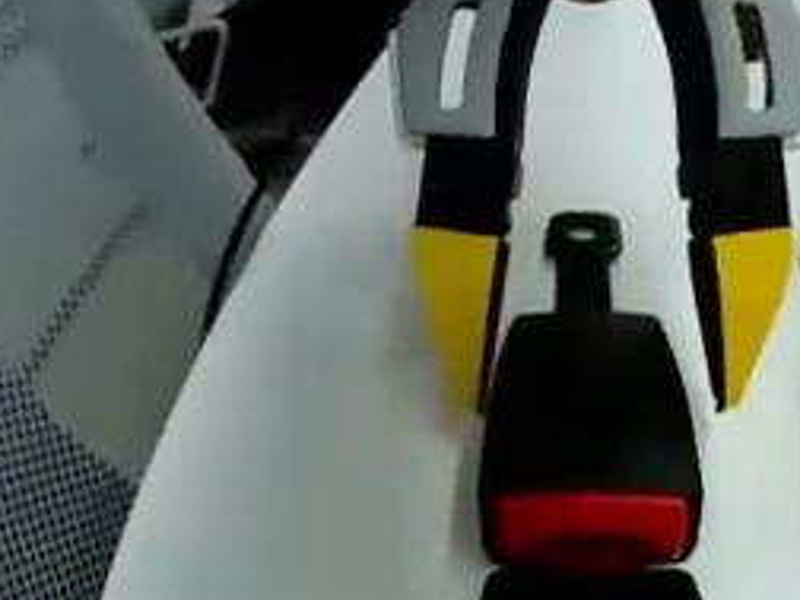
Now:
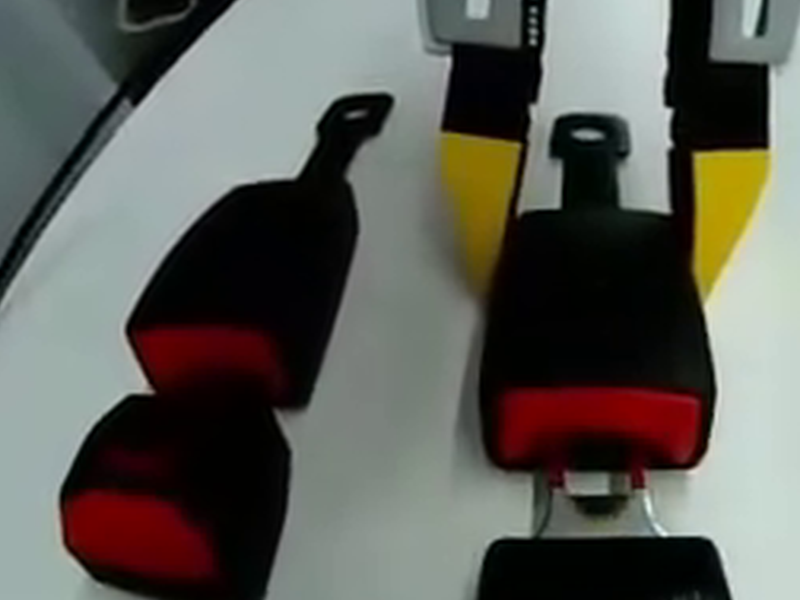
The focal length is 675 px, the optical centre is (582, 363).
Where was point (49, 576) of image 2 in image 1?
out of view
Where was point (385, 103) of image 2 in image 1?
[610, 224]
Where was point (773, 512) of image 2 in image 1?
out of view
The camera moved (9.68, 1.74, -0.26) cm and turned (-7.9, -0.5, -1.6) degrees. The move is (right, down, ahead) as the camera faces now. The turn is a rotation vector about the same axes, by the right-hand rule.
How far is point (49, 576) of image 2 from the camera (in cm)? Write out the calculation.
In image 1: out of view, so can't triangulate
Estimated depth ≈ 13.4 cm
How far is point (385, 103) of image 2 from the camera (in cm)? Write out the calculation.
In image 1: (610, 224)
Lens distortion: too large to triangulate
Estimated depth ≈ 25.6 cm
